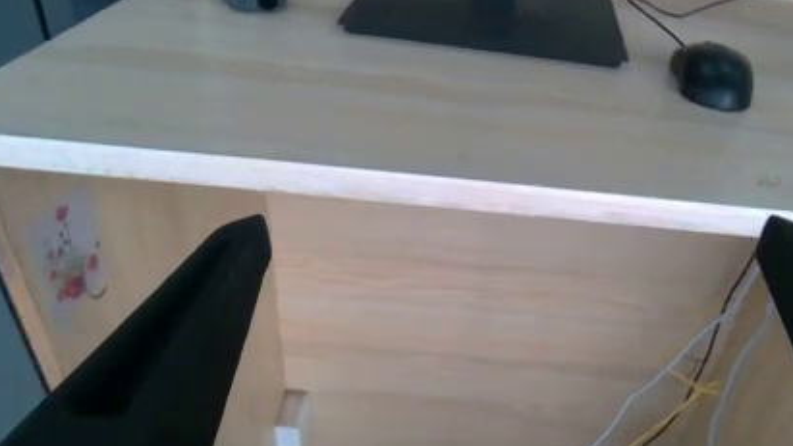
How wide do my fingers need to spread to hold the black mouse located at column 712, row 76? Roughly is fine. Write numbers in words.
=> five centimetres
